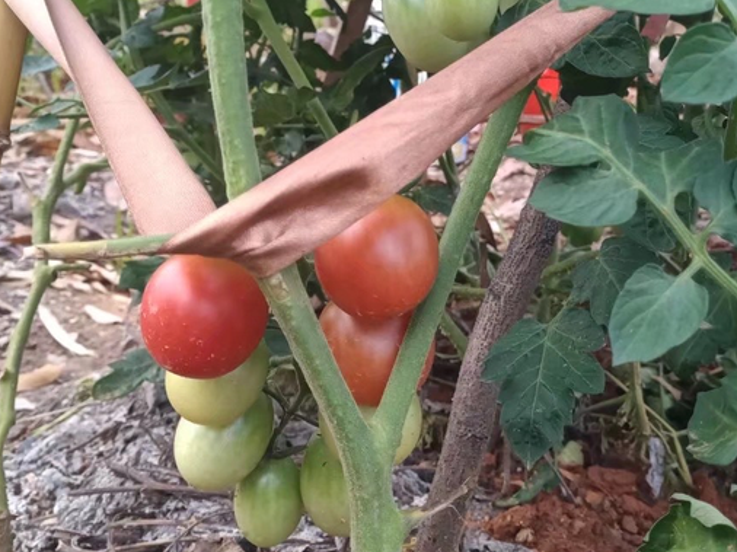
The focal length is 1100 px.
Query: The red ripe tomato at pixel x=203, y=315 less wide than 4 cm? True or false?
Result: False
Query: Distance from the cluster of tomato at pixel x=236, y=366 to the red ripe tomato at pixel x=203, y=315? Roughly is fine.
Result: 3 cm
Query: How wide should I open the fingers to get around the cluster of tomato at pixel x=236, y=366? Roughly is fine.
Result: 13 cm
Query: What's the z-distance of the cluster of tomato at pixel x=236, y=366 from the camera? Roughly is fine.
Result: 45 cm
